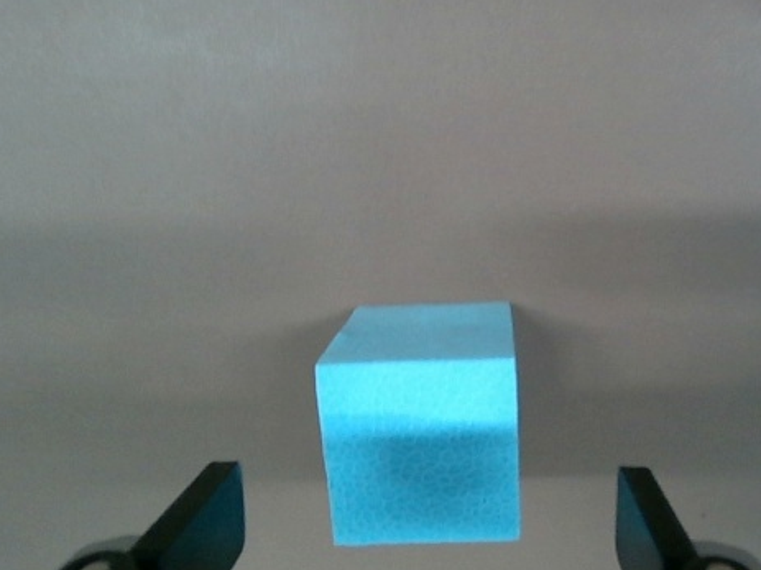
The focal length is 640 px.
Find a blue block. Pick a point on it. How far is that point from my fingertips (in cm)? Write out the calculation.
Where the fingertips would meet: pixel (435, 480), depth ≈ 16.4 cm
Blue block: pixel (416, 381), depth ≈ 18.3 cm
Ahead = object depth − fingertip depth = 18.3 − 16.4 = 1.9 cm
Right of the fingertips ≈ -0.7 cm
Down from the fingertips ≈ -2.2 cm
Distance = √(ahead² + right² + down²) = √(1.9² + (-0.7)² + (-2.2)²) = 3.0 cm
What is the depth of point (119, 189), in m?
0.24
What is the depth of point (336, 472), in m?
0.19
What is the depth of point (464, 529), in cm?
19.0
